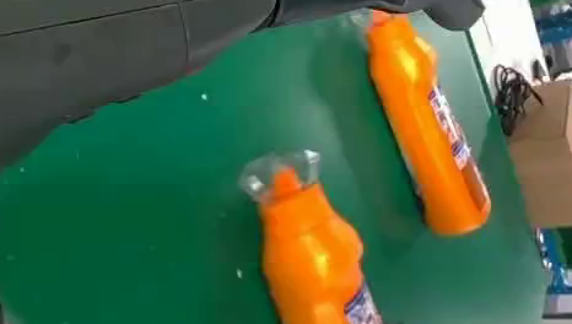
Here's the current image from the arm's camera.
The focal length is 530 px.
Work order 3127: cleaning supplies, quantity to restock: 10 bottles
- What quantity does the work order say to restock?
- 10 bottles
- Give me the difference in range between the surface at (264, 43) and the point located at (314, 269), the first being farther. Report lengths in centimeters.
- 8.0 centimeters
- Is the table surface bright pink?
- No, it's green.
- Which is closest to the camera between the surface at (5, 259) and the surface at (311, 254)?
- the surface at (5, 259)
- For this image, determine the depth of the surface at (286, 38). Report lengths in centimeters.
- 47.5 centimeters
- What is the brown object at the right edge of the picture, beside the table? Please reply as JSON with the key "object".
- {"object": "cardboard box"}
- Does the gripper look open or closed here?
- I can't tell for sure, because only part of the dark gripper shows along the top of the picture.
